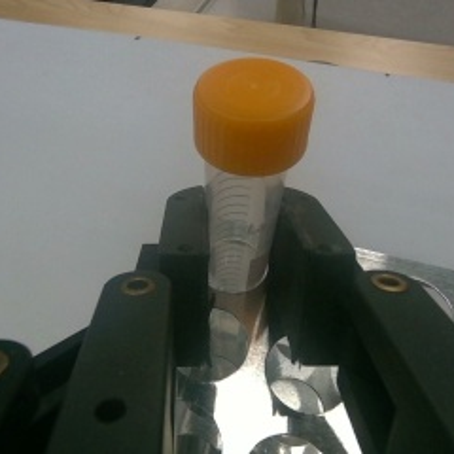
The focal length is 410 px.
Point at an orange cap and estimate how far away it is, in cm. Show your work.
Position in the image: (252, 93)
Endpoints: (193, 117), (311, 117)
Size in the image = 311 − 193 = 118 px
Physical size ≈ 1.9 cm
Distance = focal length × physical size / size in the image = 410 × 1.9 / 118 = 6.6 cm
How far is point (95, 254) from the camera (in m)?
0.20
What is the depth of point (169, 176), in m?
0.24
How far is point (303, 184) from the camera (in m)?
0.23
